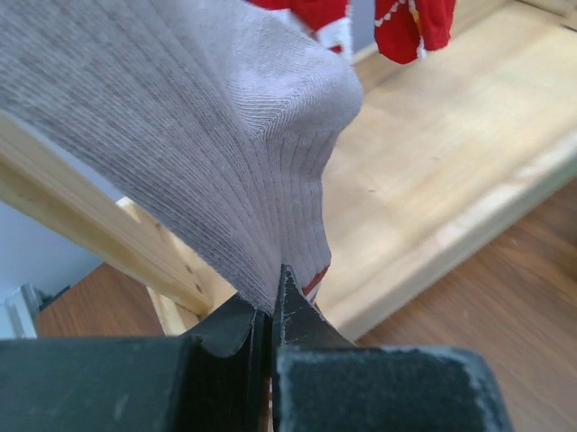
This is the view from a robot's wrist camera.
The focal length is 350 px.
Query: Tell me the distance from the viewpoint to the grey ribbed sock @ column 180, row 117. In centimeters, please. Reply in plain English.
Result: The camera is separated from the grey ribbed sock @ column 180, row 117 by 7.6 cm.
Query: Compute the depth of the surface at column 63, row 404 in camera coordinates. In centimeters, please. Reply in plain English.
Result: In camera coordinates, the surface at column 63, row 404 has a depth of 3.1 cm.
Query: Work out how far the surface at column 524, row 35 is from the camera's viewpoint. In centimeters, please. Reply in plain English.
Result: The distance between the lens and the surface at column 524, row 35 is 41.7 cm.
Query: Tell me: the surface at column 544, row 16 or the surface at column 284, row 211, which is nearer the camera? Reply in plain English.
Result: Between the surface at column 544, row 16 and the surface at column 284, row 211, the one that comes first in depth is the surface at column 284, row 211.
